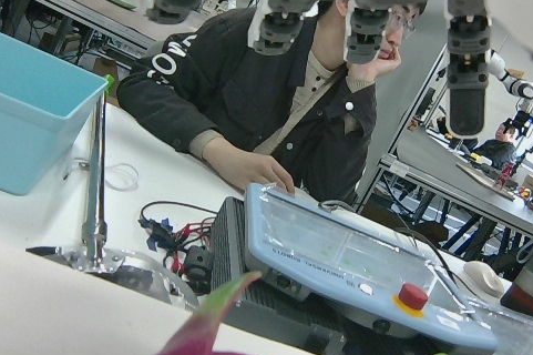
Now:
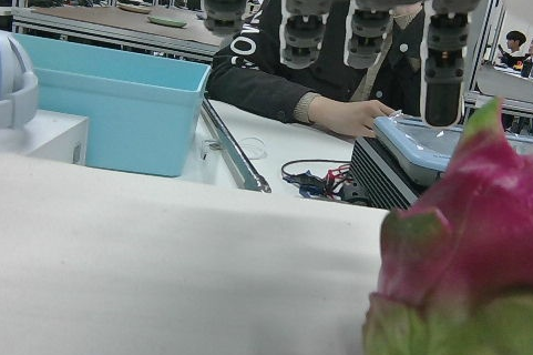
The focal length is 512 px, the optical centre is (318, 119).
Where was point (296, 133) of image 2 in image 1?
[183, 167]
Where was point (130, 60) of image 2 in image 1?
[23, 57]
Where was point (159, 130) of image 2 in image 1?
[12, 146]
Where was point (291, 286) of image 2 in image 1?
out of view
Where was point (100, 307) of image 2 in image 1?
out of view
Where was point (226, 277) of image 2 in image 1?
out of view
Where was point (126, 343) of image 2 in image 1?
out of view
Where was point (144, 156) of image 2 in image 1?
out of view
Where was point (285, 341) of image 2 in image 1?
out of view
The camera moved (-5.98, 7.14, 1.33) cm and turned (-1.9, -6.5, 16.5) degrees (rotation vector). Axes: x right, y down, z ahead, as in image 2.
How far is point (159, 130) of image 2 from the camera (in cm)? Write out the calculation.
In image 1: (12, 146)
Lens distortion: small
With the camera's turn undone = (12, 146) rotated by (1.9, 6.5, -16.5) degrees = (103, 201)
Disparity in y = 201 − 130 = 71 px
Pixels from centre = 201 − 119 = 82 px
Depth = (focal length × move down − pixels from centre × move ahead) / disparity = (512 × 7.14 − 82 × 1.33) / 71 = (3655.68 − 109.06) / 71 = 3546.62 / 71 = 50.0 cm
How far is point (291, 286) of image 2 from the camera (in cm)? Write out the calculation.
In image 1: out of view, so can't triangulate
Depth by eye ≈ 21.8 cm
